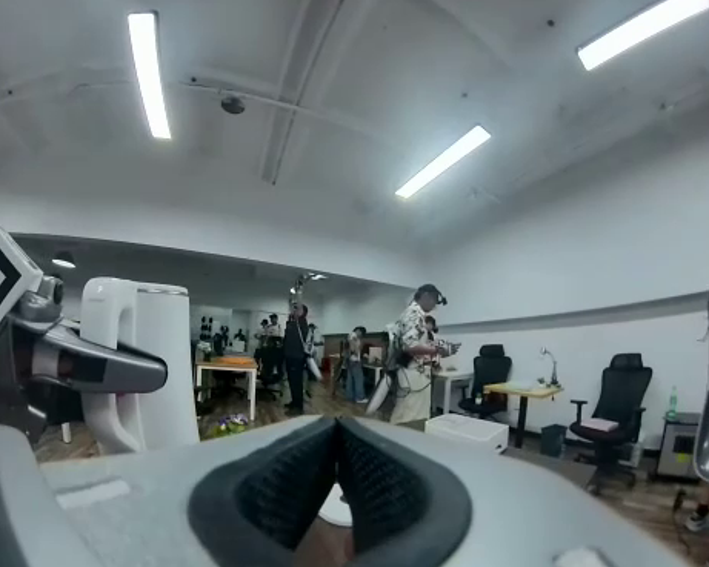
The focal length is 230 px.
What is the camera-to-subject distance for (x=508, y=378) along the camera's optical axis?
2.49m

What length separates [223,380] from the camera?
356.8 cm

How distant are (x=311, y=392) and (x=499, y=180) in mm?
4794

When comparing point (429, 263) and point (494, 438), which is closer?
point (494, 438)

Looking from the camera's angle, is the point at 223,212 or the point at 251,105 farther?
the point at 223,212

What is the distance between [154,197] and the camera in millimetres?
2296

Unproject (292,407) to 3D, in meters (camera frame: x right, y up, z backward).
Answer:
(-0.976, -1.988, -3.321)

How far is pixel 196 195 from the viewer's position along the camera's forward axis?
255.8 cm

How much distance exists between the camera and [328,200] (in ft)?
11.39

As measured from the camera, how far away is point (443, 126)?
218.9cm

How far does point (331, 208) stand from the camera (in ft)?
11.40

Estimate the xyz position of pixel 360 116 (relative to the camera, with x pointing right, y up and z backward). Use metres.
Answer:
(0.080, 1.750, -2.169)

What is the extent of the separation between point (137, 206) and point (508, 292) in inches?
187.57

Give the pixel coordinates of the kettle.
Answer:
[163,328]

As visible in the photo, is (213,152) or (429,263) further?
(429,263)

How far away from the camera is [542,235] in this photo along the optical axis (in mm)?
2324

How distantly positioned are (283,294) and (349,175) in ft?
10.78

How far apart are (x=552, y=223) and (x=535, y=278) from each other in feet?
2.19
